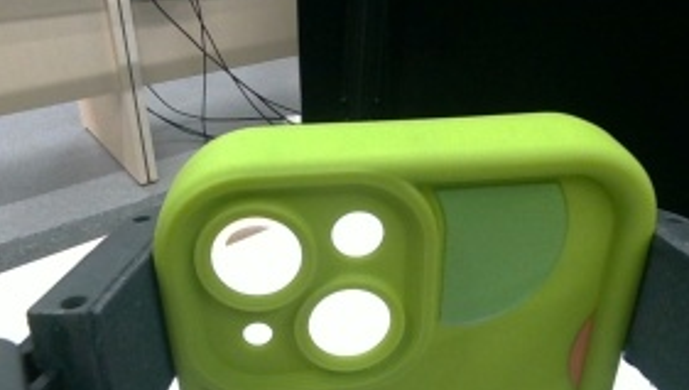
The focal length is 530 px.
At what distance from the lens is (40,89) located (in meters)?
1.47

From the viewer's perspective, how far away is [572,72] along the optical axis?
41.10 inches

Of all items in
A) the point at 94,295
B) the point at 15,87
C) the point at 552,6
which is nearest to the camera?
the point at 94,295

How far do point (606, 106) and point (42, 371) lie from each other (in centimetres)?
110.6

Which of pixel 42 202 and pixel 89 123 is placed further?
pixel 89 123

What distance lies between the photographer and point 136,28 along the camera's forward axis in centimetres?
151.9

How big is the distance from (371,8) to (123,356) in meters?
1.34

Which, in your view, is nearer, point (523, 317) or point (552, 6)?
point (523, 317)

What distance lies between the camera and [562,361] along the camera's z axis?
8.3cm

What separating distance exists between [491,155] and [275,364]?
0.142 ft

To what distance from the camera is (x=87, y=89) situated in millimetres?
1542

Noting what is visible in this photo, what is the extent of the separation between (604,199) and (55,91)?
167.5 centimetres

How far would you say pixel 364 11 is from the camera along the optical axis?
1.32 meters

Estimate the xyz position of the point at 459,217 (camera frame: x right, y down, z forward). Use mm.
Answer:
(16, 3, 74)

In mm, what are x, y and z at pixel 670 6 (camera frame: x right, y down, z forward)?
(543, -314, 869)

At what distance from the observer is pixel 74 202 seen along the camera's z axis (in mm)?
1677

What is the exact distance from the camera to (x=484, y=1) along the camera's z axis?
114.8 cm

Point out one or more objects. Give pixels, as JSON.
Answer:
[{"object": "case", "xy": [422, 305]}]
